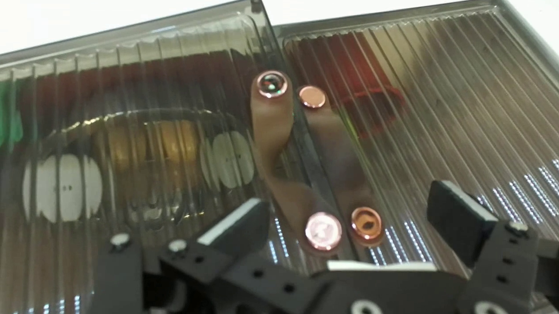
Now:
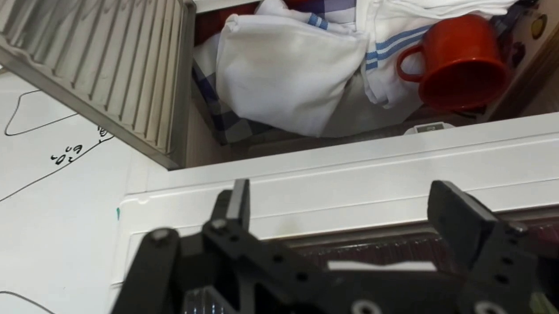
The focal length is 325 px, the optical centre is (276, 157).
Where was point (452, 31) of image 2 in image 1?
out of view
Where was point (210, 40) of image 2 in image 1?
out of view
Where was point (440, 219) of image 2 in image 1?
on the gripper
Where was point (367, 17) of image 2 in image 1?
out of view
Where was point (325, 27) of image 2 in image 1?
out of view
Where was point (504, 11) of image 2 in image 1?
out of view
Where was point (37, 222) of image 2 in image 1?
out of view
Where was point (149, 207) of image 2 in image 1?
out of view
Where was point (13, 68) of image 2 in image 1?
out of view
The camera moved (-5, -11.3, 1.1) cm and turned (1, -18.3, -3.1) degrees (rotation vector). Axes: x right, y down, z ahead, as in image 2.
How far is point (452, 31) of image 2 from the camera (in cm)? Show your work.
In image 1: out of view, so can't triangulate
Estimated depth ≈ 35.3 cm
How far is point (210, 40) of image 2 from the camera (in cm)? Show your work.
In image 1: out of view, so can't triangulate
Estimated depth ≈ 38.2 cm
